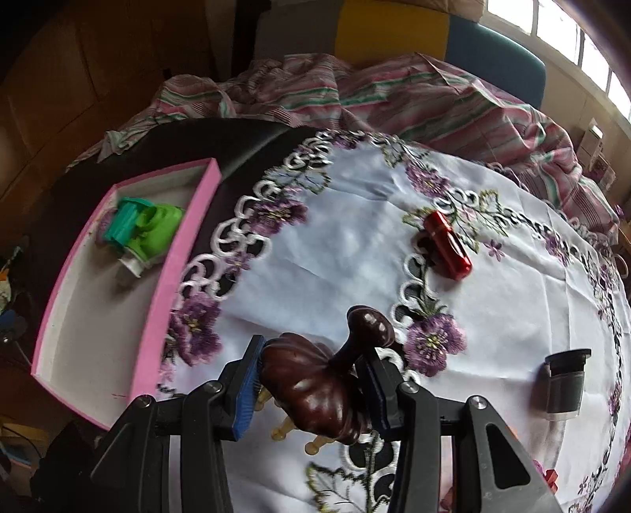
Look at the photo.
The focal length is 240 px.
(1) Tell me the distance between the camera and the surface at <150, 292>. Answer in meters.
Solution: 0.192 meters
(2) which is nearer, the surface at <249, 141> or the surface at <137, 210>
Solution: the surface at <137, 210>
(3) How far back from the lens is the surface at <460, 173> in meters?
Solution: 0.286 meters
